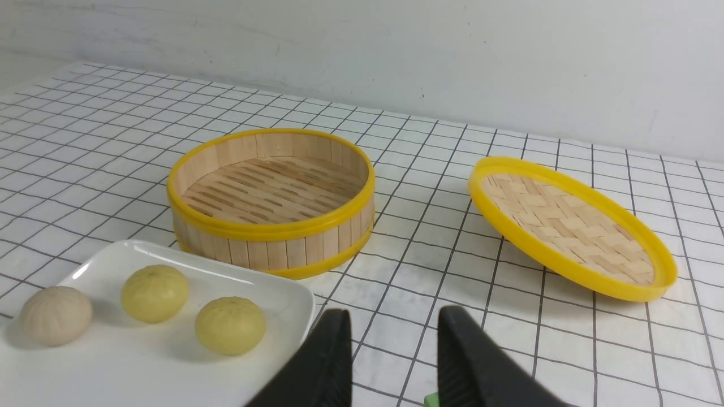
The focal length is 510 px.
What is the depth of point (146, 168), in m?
0.698
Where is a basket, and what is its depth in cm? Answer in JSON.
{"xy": [270, 188], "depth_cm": 60.7}
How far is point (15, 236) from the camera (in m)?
0.564
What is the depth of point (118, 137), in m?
0.781
